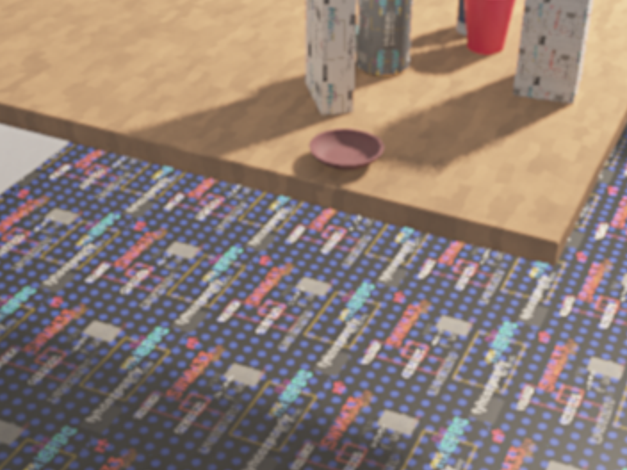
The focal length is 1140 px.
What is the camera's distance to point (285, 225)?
254.1 cm

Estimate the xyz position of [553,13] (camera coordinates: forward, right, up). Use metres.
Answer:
(1.297, 0.274, 0.254)

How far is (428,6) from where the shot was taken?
1591mm

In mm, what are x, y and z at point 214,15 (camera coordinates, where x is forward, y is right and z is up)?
(1551, -132, 296)

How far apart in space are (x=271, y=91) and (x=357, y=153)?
18.2 centimetres

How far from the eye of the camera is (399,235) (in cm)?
251.0

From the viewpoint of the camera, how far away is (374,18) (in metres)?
1.358

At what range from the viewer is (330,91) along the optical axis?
130.2 centimetres

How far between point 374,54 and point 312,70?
9.2 centimetres

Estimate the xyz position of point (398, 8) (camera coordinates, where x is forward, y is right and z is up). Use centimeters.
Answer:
(135.0, 10.0, 26.8)

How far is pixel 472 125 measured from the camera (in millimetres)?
1301

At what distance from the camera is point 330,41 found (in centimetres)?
126.8

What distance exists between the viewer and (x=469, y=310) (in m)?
2.285

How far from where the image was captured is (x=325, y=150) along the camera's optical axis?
1.238 metres
